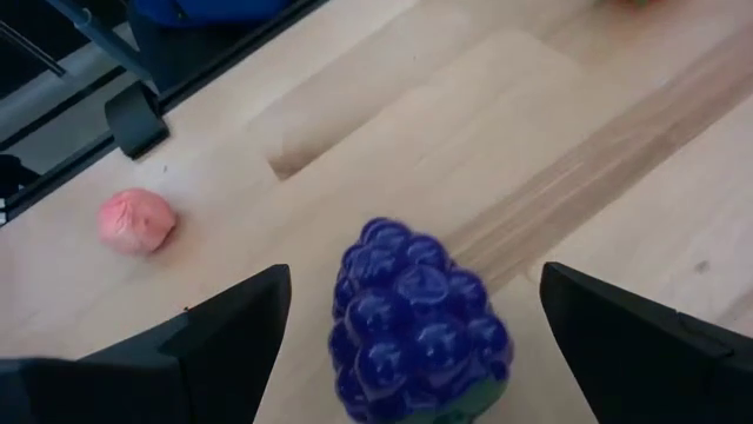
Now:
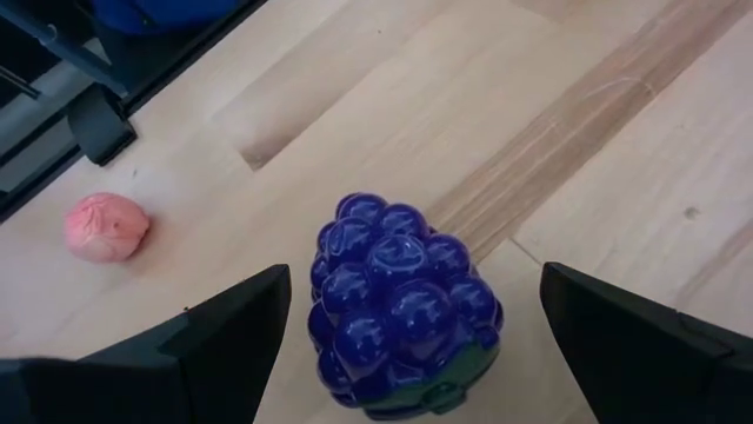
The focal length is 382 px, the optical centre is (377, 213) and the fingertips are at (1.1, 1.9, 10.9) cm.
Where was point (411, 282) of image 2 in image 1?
[433, 313]
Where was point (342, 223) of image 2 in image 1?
[370, 249]
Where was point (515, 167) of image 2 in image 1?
[537, 203]
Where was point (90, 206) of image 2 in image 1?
[123, 201]
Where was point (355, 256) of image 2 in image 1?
[381, 282]
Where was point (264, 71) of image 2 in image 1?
[298, 83]
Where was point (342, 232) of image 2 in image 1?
[370, 258]
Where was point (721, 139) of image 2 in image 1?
[739, 199]
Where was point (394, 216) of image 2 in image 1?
[419, 246]
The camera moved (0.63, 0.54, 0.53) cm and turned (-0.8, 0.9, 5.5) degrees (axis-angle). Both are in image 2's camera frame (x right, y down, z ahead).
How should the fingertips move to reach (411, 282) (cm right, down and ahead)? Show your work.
Match in image 1: (433, 313)
Lens distortion: small
Without the rotation = (433, 313) rotated by (0.8, -0.9, -5.5) degrees = (436, 302)
Disparity in x = 436 - 411 = 25 px
Pixels from centre = 436 - 377 = 59 px
Depth = (focal length · move right - pixels from centre · move ahead) / disparity = (382 · 0.63 - 59 · 0.53) / 25 = (240.66 - 31.27) / 25 = 209.39 / 25 = 8.4 cm
Right of the camera = (x - centre x) · depth / focal length = (411 - 377) · 8.4 / 382 = 0.7 cm
Down from the camera = (y - centre y) · depth / focal length = (282 - 213) · 8.4 / 382 = 1.5 cm
Offset = (right, down, depth) - fingertips = (0.7, 1.5, 8.4) - (1.1, 1.9, 10.9) = (-0.4, -0.4, -2.5) cm
Would closing now pinch that exact spot? maybe
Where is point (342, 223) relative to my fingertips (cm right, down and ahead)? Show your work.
Match in image 1: (370, 249)
Lens distortion: small
Without the rotation = (370, 249) rotated by (0.8, -0.9, -5.5) degrees = (367, 244)
Disparity in x = 367 - 342 = 25 px
Pixels from centre = 367 - 377 = -10 px
Depth = (focal length · move right - pixels from centre · move ahead) / disparity = (382 · 0.63 - (-10) · 0.53) / 25 = (240.66 - (-5.3)) / 25 = 245.96 / 25 = 9.8 cm
Right of the camera = (x - centre x) · depth / focal length = (342 - 377) · 9.8 / 382 = -0.9 cm
Down from the camera = (y - centre y) · depth / focal length = (223 - 213) · 9.8 / 382 = 0.3 cm
Offset = (right, down, depth) - fingertips = (-0.9, 0.3, 9.8) - (1.1, 1.9, 10.9) = (-2.0, -1.6, -1.1) cm
Would closing now pinch that exact spot? no
